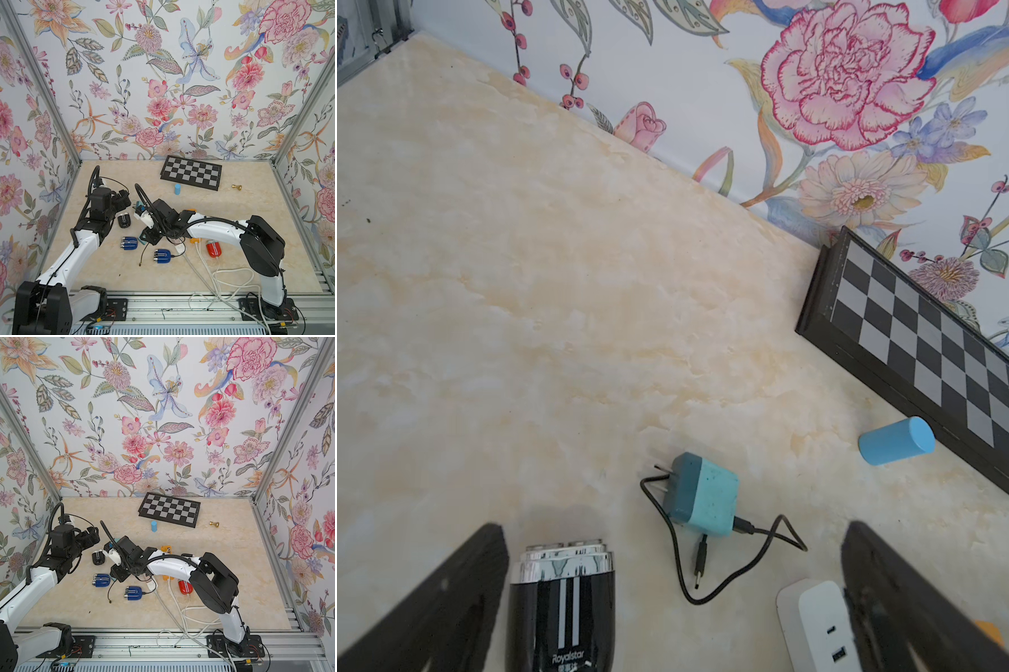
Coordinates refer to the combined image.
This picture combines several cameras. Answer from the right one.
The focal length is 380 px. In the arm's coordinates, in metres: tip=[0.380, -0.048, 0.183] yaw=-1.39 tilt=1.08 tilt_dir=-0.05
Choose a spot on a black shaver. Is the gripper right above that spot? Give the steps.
Black shaver: pixel (558, 610)
Spot straight below the gripper: (572, 568)
Offset right in the picture ≈ -0.004 m
Offset up in the picture ≈ -0.018 m
Picture right, in the arm's axes = (cos(yaw), sin(yaw)) = (cos(-1.39), sin(-1.39)) = (0.180, -0.984)
Picture up, in the arm's axes = (-sin(yaw), cos(yaw)) = (0.984, 0.180)
Move = offset right × picture right + offset up × picture up = -0.004 × (0.180, -0.984) + (-0.018) × (0.984, 0.180) = (-0.018, 0.001) m
Target = tip + move = (0.380, -0.048) + (-0.018, 0.001) = (0.362, -0.047) m
Distance to move = √((-0.018)² + 0.001²) = 0.018 m
Lined up (within 0.02 m)? 0.018 < 0.02, so yes
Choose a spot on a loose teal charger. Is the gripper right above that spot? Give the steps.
Loose teal charger: pixel (702, 495)
Spot straight below the gripper: (572, 568)
Offset right in the picture ≈ 0.081 m
Offset up in the picture ≈ 0.042 m
Picture right, in the arm's axes = (cos(yaw), sin(yaw)) = (cos(-1.39), sin(-1.39)) = (0.180, -0.984)
Picture up, in the arm's axes = (-sin(yaw), cos(yaw)) = (0.984, 0.180)
Move = offset right × picture right + offset up × picture up = 0.081 × (0.180, -0.984) + 0.042 × (0.984, 0.180) = (0.056, -0.072) m
Target = tip + move = (0.380, -0.048) + (0.056, -0.072) = (0.436, -0.120) m
Distance to move = √(0.056² + (-0.072)²) = 0.091 m
Lined up (within 0.02 m)? 0.091 ≥ 0.02, so no
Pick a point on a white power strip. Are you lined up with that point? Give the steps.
White power strip: pixel (813, 620)
Spot straight below the gripper: (572, 568)
Offset right in the picture ≈ 0.165 m
Offset up in the picture ≈ -0.025 m
Picture right, in the arm's axes = (cos(yaw), sin(yaw)) = (cos(-1.39), sin(-1.39)) = (0.180, -0.984)
Picture up, in the arm's axes = (-sin(yaw), cos(yaw)) = (0.984, 0.180)
Move = offset right × picture right + offset up × picture up = 0.165 × (0.180, -0.984) + (-0.025) × (0.984, 0.180) = (0.005, -0.167) m
Target = tip + move = (0.380, -0.048) + (0.005, -0.167) = (0.385, -0.215) m
Distance to move = √(0.005² + (-0.167)²) = 0.167 m
Lined up (within 0.02 m)? 0.167 ≥ 0.02, so no
